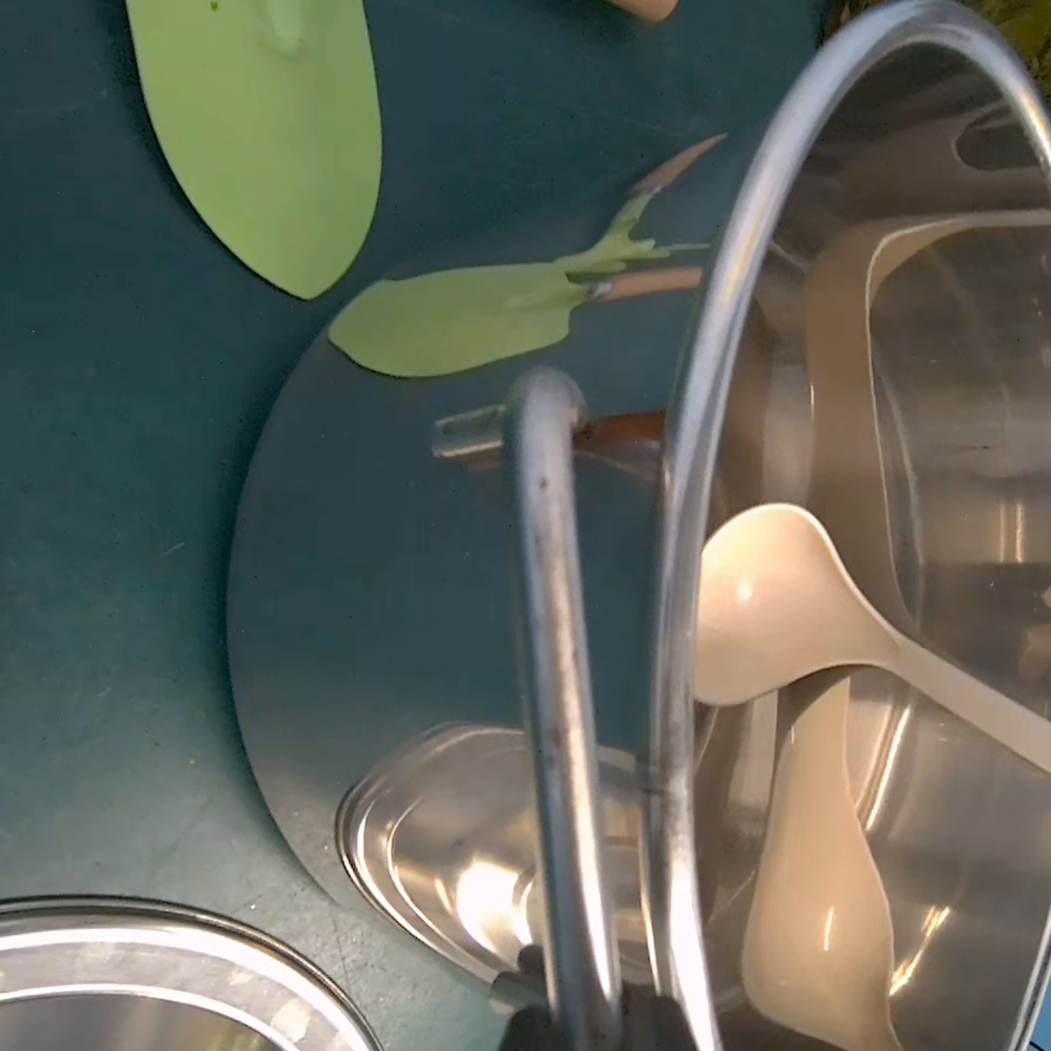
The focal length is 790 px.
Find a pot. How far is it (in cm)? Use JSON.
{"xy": [865, 393], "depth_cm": 28.8}
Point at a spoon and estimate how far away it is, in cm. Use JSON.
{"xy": [786, 616], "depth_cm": 30.8}
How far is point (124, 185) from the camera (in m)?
0.204
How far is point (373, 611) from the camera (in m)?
0.173
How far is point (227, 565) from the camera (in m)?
0.225
